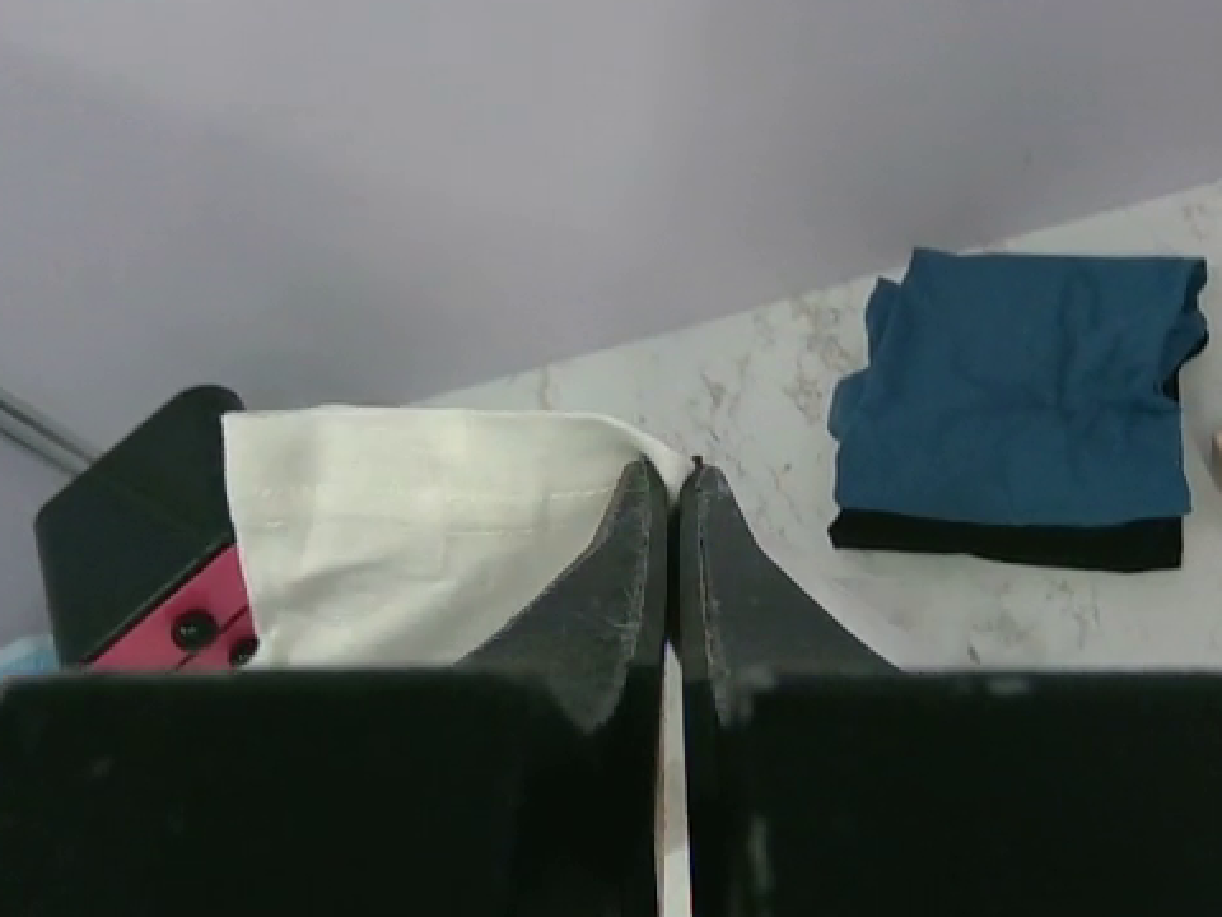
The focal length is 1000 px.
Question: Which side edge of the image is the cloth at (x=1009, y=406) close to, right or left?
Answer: Right.

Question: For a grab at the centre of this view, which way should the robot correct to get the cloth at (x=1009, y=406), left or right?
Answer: Right.

